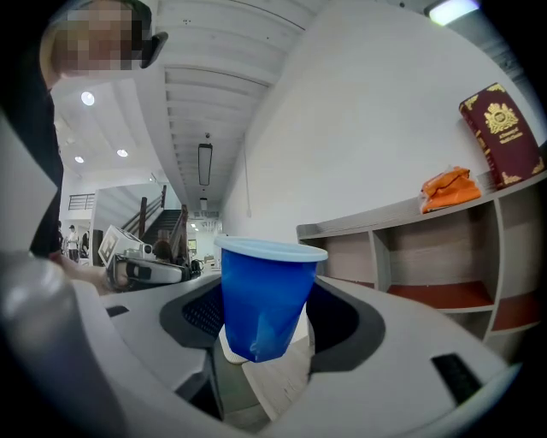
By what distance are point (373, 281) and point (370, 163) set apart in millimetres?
426

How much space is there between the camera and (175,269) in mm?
166

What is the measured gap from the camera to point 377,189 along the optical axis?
0.365 metres

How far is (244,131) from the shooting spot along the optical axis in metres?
1.768

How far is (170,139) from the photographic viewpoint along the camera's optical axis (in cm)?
143.8

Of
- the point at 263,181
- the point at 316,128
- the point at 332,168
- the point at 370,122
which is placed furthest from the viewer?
the point at 263,181

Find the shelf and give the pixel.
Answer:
[402, 214]

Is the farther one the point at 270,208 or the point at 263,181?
the point at 263,181

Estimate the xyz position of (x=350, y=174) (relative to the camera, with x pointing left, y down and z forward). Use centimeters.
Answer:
(-31.6, -16.8, 45.4)

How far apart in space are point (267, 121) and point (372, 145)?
1104 millimetres

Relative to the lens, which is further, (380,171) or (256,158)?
(256,158)

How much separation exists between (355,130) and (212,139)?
6.908ft

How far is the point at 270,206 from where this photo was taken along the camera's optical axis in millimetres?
1090

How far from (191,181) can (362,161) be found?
3.567 meters

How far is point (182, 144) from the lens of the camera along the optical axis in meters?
1.690

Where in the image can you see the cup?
[265,294]

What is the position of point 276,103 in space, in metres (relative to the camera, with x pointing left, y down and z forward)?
(-0.041, -1.029, 0.957)

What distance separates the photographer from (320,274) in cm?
55.9

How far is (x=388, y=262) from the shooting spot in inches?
12.18
